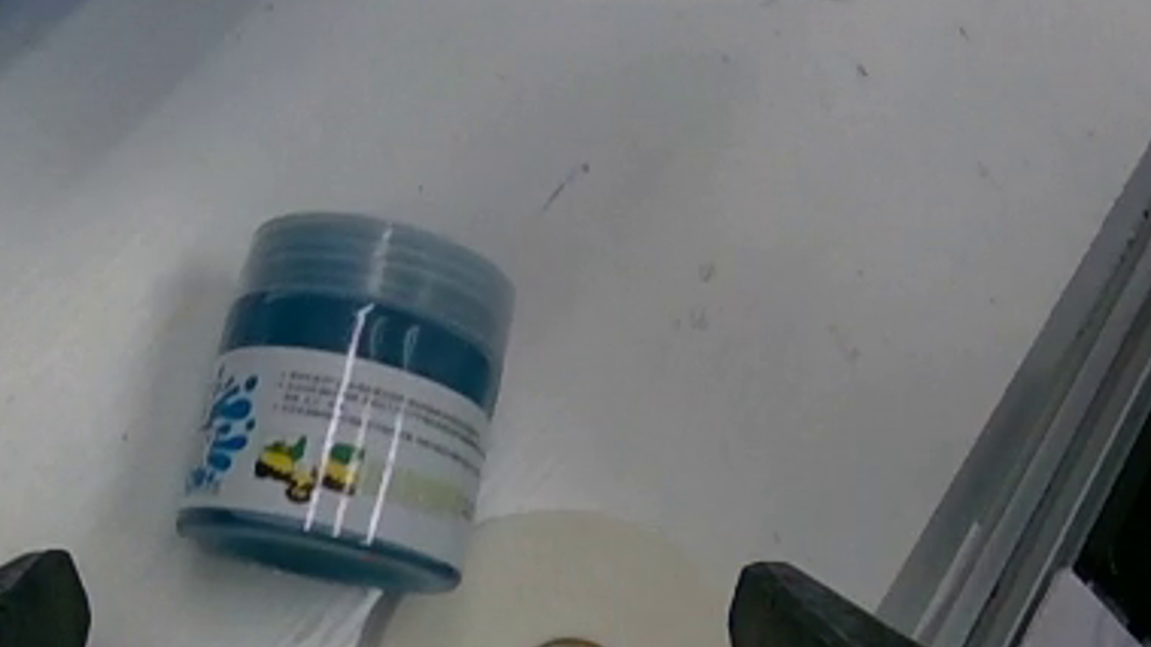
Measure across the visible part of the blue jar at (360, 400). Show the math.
Real size ≈ 6.0 cm
Edges: (216, 365), (487, 432)
Apparent size = √((487 − 216)² + (432 − 365)²) = 279 px
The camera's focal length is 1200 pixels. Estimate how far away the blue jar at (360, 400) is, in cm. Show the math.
Depth = focal length × real size / apparent size = 1200 × 6.0 / 279 = 25.8 cm
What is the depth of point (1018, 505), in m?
0.39
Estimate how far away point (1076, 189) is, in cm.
42.0
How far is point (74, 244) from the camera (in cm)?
29.0
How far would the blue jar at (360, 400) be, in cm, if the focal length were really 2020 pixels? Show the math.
Depth = focal length × real size / apparent size = 2020 × 6.0 / 279 = 43.4 cm
